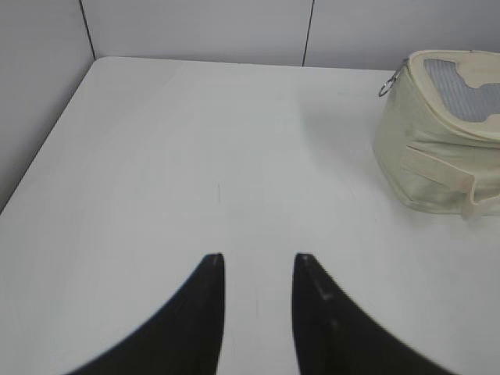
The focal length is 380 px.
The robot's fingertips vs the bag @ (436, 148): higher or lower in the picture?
In the picture, the robot's fingertips appear lower than the bag @ (436, 148).
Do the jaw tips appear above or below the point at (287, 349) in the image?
The jaw tips appear above the point at (287, 349) in the image.
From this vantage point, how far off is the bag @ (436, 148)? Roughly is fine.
Estimated at 43 centimeters.
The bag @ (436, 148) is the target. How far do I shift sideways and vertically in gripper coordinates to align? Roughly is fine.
Go 20 centimeters right and 5 centimeters down.
